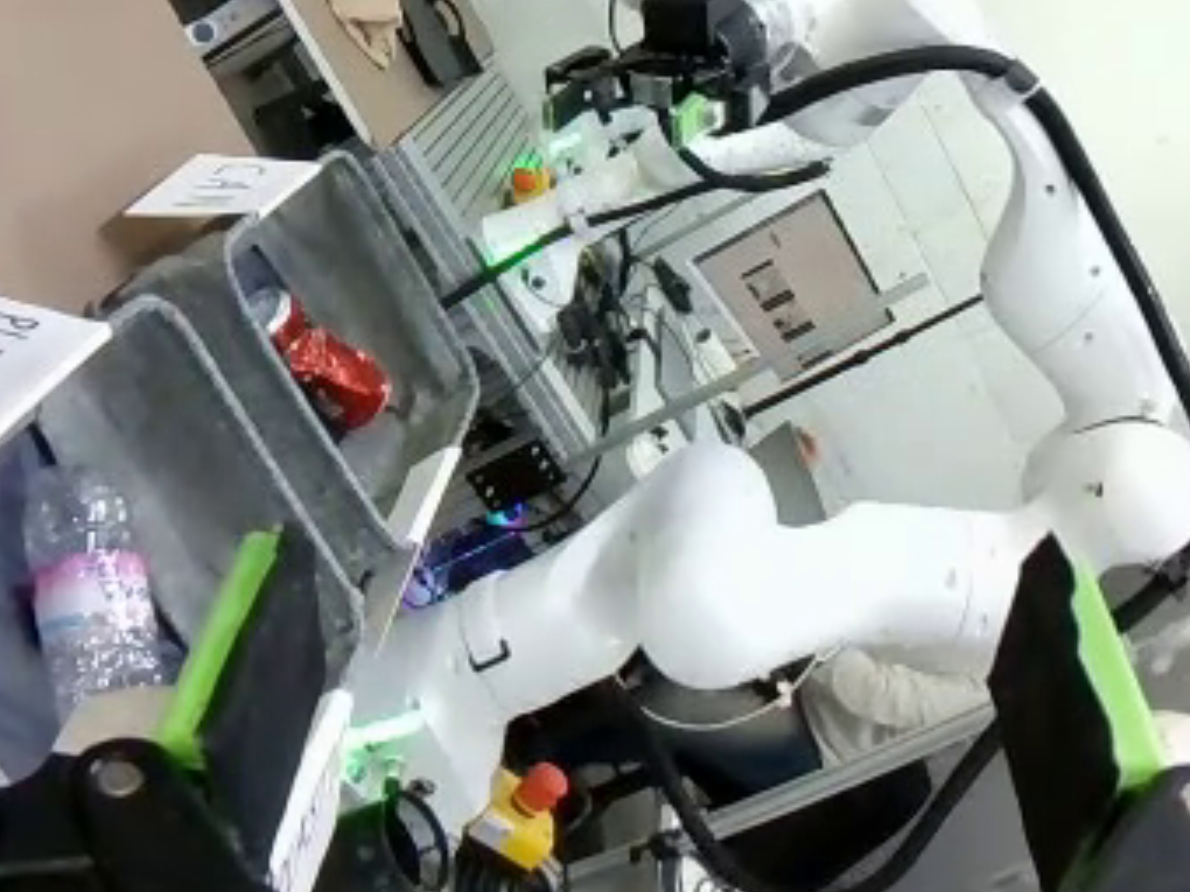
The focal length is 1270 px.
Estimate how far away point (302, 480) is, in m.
0.69
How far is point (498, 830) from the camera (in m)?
1.08
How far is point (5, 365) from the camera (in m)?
0.51
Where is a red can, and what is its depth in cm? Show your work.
Location: (341, 376)
Edge pixels: (283, 291), (370, 422)
Apparent span = sqrt((370 - 283)**2 + (422 - 291)**2) = 157 px
Physical span ~ 11.5 cm
Depth = focal length * physical span / apparent span = 1270 * 11.5 / 157 = 93.0 cm
